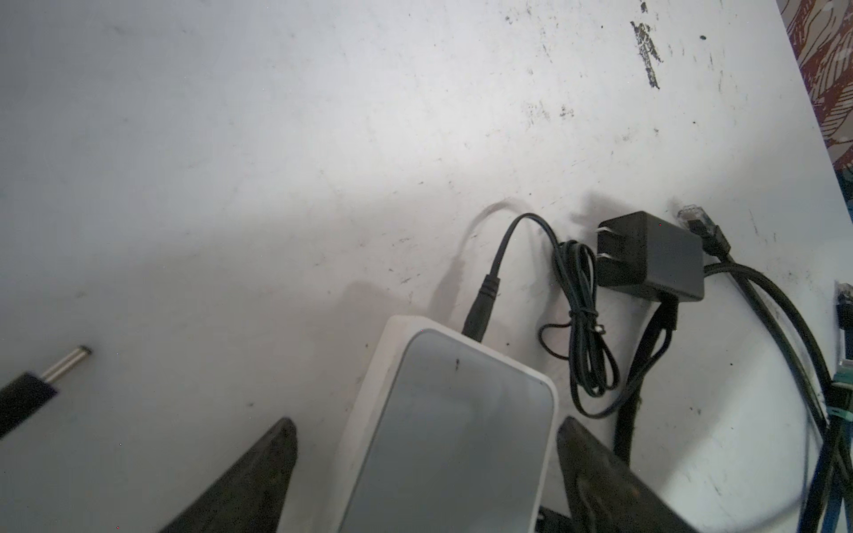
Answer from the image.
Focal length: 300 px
If the end effector should aim straight at the black power lead at <489, 277>, what in-plane move is needed?
=> 2.9 centimetres right; 2.3 centimetres up
If the end effector should aim straight at the black adapter at <650, 256>, what in-plane move is needed?
=> 10.9 centimetres right; 2.5 centimetres up
Find the depth of the black power lead at <489, 277>.
=> 12.9 centimetres
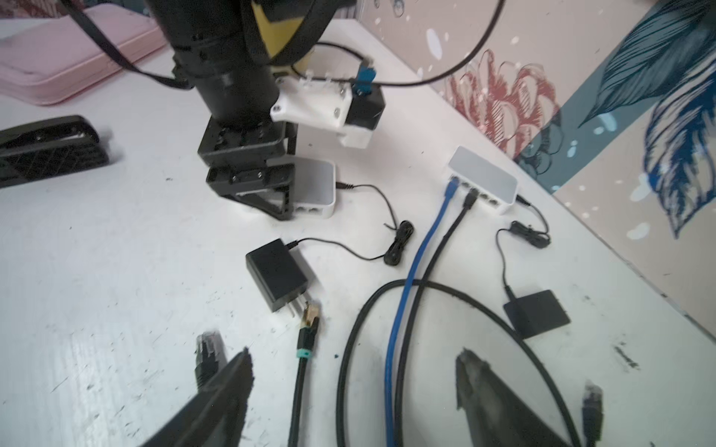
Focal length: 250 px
Find the depth of the plug at <308, 313>.
=> 21.9 centimetres
